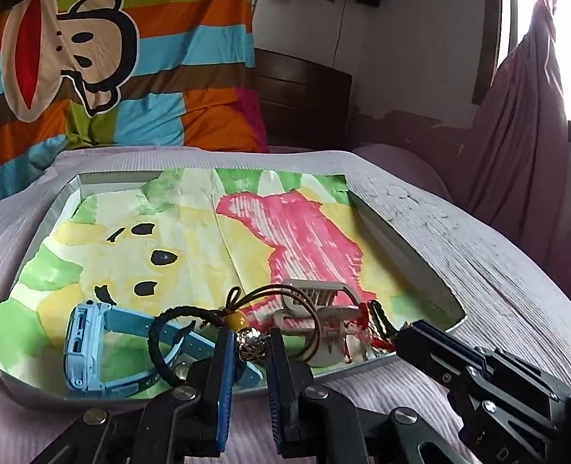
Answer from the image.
What is the direct line distance between the painted paper located at <300, 236> and the light blue watch located at <86, 345>? 10 in
Distance of pixel <348, 310> relative to pixel <115, 228>? 9 in
how far is the small silvery bead charm located at <250, 349> from the cartoon monkey located at <72, 57> in real life 53 in
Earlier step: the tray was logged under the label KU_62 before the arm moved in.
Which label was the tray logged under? KU_62
Quick one: depth of the painted paper located at <300, 236>? 12 in
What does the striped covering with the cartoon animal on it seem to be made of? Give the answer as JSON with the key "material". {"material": "fabric"}
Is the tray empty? No, it holds several items.
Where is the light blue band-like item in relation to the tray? The light blue band-like item is in the tray.
